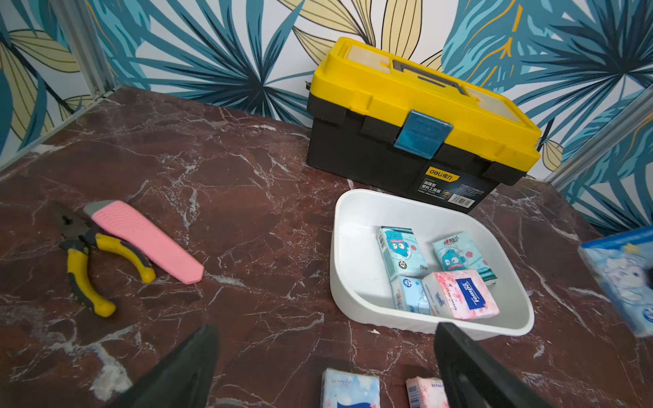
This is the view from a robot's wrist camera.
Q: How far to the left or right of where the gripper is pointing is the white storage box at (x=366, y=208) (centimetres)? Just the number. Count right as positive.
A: 6.0
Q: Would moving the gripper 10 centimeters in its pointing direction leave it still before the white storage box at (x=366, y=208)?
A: yep
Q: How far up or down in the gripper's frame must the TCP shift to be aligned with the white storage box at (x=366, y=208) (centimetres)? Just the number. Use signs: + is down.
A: 7.5
